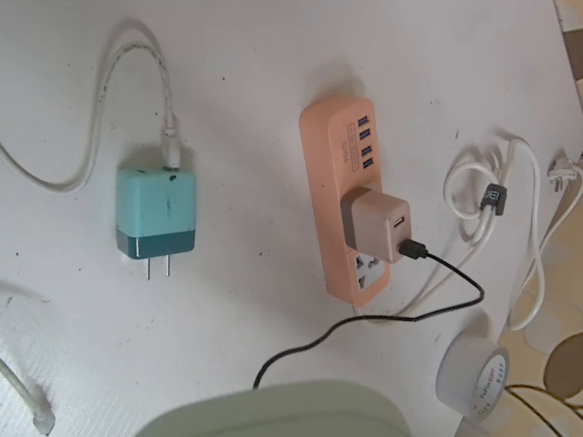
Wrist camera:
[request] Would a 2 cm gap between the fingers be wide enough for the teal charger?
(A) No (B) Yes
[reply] A
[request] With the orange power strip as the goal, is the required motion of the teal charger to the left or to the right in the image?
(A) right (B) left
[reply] A
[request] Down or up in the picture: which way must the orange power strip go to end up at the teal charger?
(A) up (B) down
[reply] B
